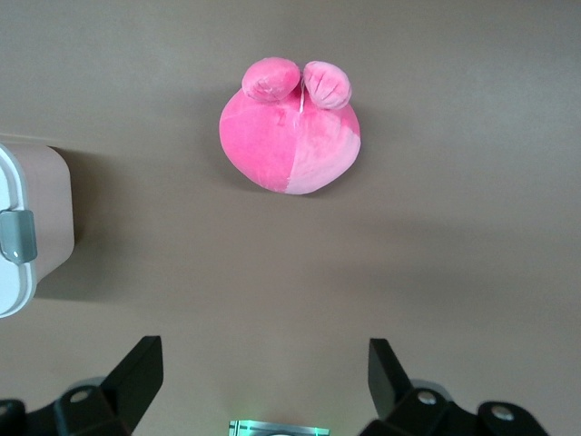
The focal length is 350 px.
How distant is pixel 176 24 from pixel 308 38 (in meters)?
0.188

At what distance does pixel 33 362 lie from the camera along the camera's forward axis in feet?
2.074

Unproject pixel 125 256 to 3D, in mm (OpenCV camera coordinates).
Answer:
(-278, 62, 582)

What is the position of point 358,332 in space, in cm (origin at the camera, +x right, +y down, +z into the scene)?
(11.5, 20.0, 61.7)

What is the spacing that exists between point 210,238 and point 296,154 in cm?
24.2

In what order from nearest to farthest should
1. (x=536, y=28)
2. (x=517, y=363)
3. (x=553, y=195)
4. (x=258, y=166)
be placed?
1. (x=258, y=166)
2. (x=536, y=28)
3. (x=553, y=195)
4. (x=517, y=363)

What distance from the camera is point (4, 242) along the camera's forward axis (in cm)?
39.9

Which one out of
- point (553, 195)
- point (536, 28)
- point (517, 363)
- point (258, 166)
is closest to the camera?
point (258, 166)

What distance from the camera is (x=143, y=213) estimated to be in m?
0.564

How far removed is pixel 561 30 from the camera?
0.498 metres

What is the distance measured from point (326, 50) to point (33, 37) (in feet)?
1.379

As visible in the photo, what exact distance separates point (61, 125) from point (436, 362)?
0.740 meters

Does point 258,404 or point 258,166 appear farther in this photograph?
point 258,404

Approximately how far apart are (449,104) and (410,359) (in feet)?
1.442

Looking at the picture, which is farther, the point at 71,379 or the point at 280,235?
the point at 71,379

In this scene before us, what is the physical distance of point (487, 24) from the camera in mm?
496

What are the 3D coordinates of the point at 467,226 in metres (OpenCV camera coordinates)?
(0.284, 0.012, 0.570)

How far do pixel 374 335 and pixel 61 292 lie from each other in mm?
548

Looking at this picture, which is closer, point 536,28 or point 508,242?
point 536,28

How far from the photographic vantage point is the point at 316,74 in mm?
347

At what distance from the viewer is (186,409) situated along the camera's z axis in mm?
657

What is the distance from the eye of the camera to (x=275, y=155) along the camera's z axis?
413 mm

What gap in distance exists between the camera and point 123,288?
1.956ft
